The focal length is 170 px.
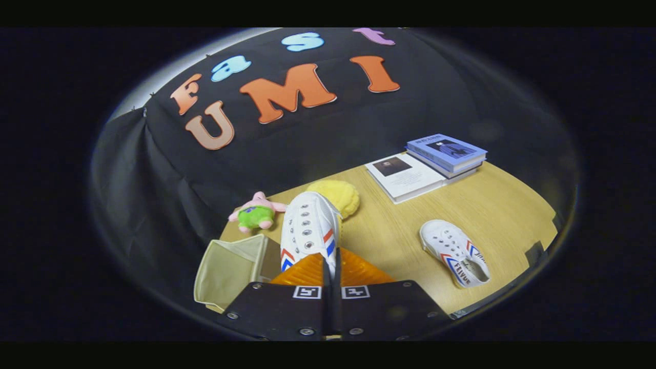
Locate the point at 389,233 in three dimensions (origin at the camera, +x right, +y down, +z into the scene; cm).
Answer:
(13.2, 11.4, 36.4)

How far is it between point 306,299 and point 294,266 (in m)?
0.046

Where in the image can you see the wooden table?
[507, 215]

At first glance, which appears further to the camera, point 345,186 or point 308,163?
point 308,163

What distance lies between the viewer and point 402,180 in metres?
0.475

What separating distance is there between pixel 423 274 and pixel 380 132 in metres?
0.726

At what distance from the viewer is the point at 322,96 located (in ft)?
2.087

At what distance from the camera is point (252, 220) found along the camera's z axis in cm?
50.1

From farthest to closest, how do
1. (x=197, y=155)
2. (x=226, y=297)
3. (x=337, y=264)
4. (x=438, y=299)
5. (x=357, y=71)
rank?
1. (x=197, y=155)
2. (x=357, y=71)
3. (x=226, y=297)
4. (x=438, y=299)
5. (x=337, y=264)

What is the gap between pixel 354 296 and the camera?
0.210ft

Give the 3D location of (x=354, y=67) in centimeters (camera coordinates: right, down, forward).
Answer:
(9.9, -63.8, 54.9)

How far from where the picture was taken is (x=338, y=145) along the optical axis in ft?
2.584

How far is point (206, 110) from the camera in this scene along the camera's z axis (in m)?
0.586

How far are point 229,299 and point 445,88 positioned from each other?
51.63 inches

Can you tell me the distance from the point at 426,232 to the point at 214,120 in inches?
39.66

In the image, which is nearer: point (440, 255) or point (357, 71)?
point (440, 255)

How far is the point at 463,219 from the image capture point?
298mm

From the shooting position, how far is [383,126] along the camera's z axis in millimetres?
738
